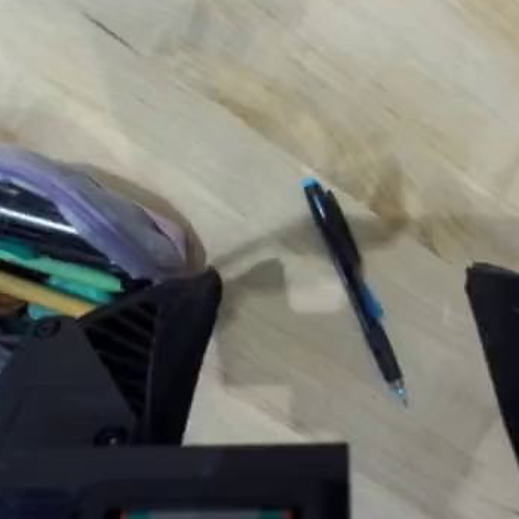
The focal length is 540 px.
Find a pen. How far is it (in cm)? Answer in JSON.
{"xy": [356, 295], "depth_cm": 32.2}
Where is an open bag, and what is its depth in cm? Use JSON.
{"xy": [0, 245], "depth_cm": 27.7}
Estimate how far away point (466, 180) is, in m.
0.332
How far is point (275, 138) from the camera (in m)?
0.323
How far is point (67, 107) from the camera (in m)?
0.313
